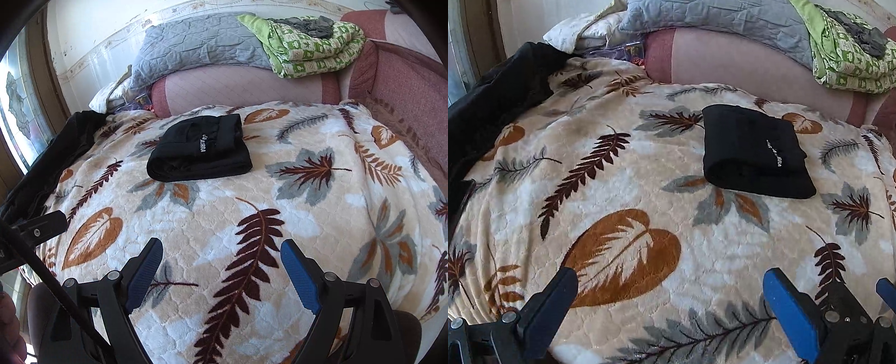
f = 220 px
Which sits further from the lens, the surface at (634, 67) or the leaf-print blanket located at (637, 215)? the surface at (634, 67)
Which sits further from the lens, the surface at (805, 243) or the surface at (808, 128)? the surface at (808, 128)
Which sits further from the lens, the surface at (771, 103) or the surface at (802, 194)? the surface at (771, 103)
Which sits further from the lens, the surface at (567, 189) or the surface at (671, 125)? the surface at (671, 125)
